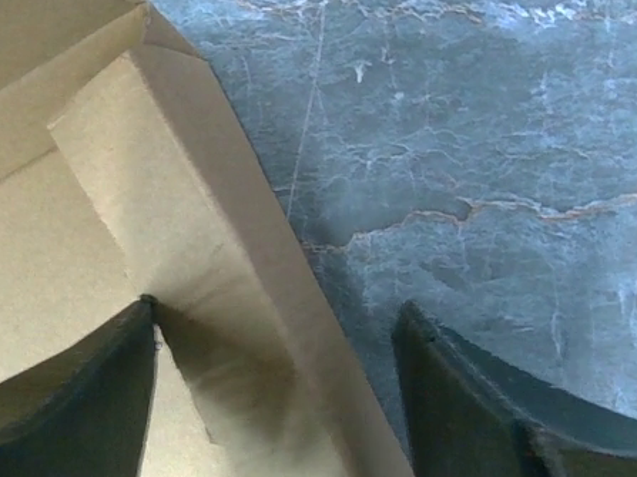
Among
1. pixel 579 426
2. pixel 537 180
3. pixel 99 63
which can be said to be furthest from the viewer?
pixel 537 180

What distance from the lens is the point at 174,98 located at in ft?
0.448

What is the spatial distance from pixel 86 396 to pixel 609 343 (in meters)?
0.117

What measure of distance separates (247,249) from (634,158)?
0.091 m

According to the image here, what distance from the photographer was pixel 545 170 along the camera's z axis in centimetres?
14.9

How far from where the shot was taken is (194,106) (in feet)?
0.470

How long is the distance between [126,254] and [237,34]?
0.214ft

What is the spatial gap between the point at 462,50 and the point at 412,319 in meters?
0.067

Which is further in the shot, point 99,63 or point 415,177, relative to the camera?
point 415,177

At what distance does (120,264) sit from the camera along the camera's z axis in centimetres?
16.5

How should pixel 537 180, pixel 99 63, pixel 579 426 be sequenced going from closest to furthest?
pixel 579 426, pixel 99 63, pixel 537 180

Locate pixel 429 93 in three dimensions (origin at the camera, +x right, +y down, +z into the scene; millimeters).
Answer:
(27, -36, 153)

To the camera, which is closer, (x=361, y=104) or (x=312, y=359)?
(x=312, y=359)

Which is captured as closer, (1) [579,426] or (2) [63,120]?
(1) [579,426]

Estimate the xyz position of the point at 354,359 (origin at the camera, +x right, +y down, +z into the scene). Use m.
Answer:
(0.009, 0.030, 0.154)

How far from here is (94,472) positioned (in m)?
0.097

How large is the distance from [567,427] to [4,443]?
6.6 centimetres

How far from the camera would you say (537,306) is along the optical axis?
0.491 ft

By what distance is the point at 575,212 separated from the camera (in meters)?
0.148

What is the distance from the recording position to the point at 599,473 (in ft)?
0.185

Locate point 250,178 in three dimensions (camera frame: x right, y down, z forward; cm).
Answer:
(-1.7, -1.5, 15.1)

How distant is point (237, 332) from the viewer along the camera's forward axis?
0.133 metres

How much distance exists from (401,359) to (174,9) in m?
0.109
